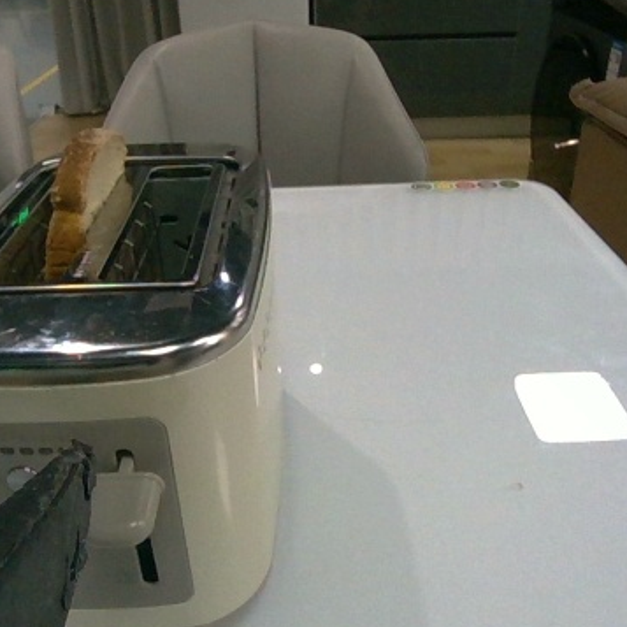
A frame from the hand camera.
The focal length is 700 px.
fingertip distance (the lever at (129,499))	18.0 cm
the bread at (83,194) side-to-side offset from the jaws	left by 11.1 cm
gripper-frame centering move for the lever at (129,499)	left by 7.0 cm; down by 12.4 cm
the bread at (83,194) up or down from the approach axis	down
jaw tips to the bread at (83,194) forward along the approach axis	23.7 cm
